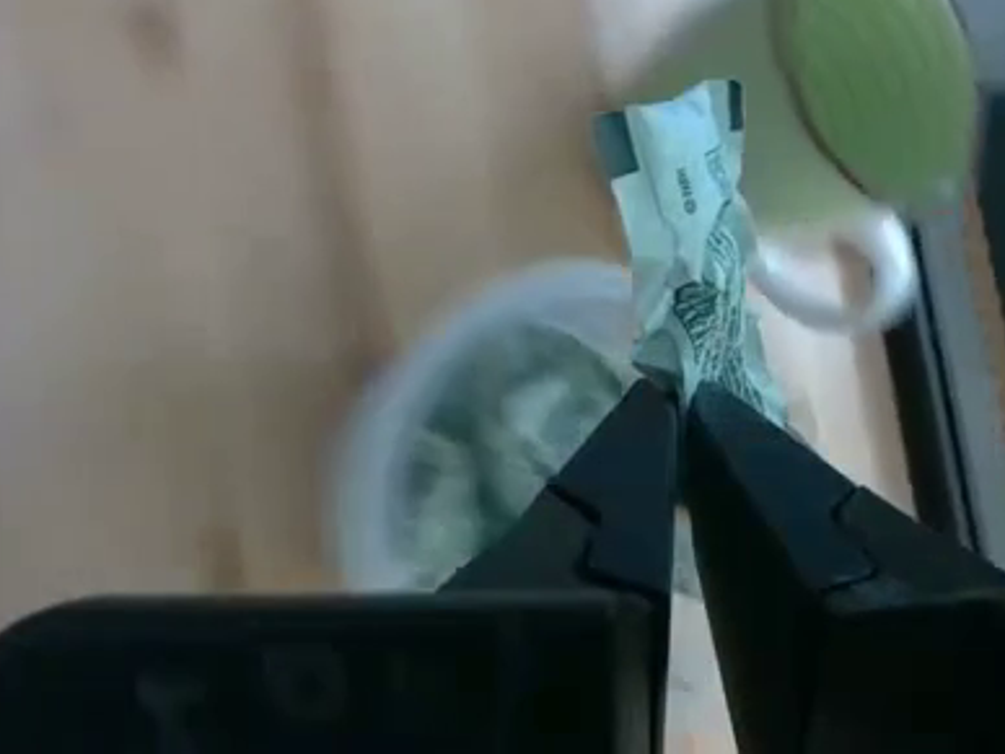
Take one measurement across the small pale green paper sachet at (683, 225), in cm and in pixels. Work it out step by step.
Actual size ≈ 3.6 cm
Endpoints: (666, 103), (706, 382)
Apparent size = √((706 - 666)² + (382 - 103)²) = 282 px
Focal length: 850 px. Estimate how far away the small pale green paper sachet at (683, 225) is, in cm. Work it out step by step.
Distance = focal length × actual size / apparent size = 850 × 3.6 / 282 = 10.9 cm
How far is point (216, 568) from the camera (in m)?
0.213
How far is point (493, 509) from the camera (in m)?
0.180
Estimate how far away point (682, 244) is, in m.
0.106
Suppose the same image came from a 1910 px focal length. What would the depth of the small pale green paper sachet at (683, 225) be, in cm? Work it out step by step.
Distance = focal length × actual size / apparent size = 1910 × 3.6 / 282 = 24.4 cm
